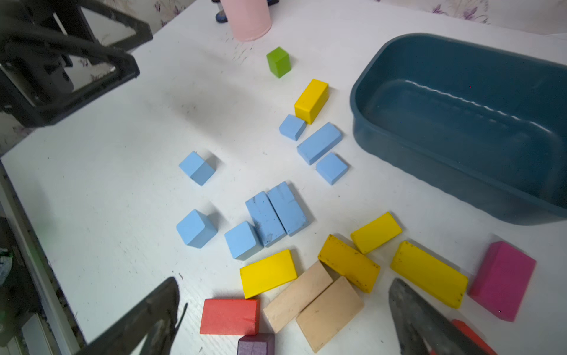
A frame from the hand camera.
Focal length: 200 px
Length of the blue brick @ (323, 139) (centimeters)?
6.3 cm

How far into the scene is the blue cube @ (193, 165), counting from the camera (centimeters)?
28.2 cm

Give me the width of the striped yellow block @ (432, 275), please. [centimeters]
3.1 cm

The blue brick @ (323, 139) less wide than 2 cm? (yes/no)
No

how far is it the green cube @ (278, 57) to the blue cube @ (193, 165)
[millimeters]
226 mm

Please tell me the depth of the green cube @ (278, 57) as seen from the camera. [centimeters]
35.0 cm

